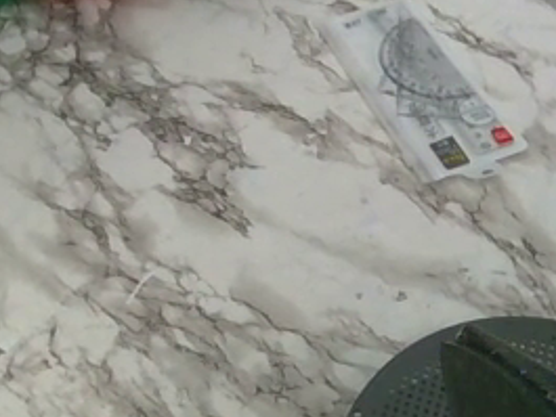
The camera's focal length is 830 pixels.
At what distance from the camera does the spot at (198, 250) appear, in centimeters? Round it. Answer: approx. 53 cm
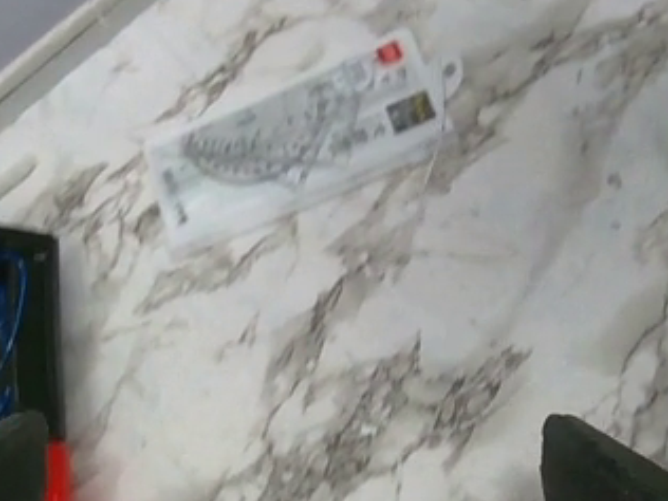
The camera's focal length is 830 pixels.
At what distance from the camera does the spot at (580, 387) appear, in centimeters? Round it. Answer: approx. 41 cm
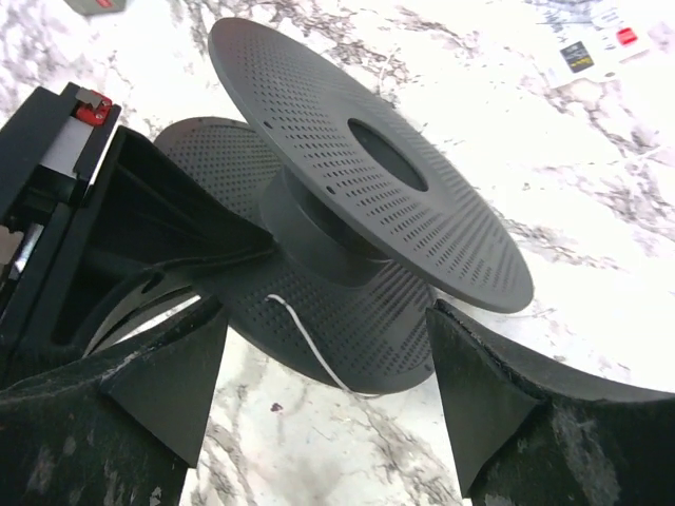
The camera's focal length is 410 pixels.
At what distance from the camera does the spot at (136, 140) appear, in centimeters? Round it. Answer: approx. 15 cm
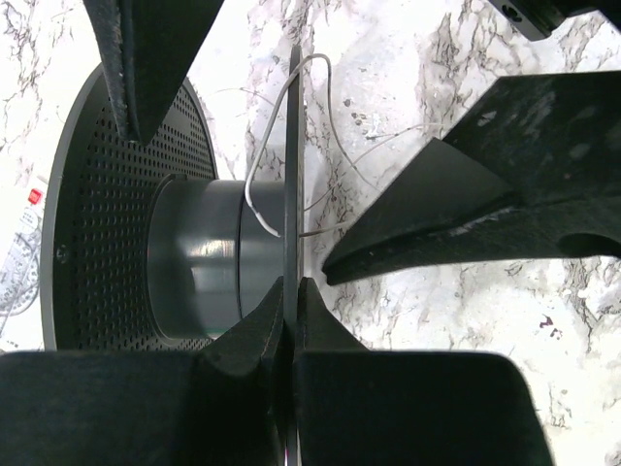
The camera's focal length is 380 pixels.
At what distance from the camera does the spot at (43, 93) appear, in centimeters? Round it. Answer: approx. 37 cm
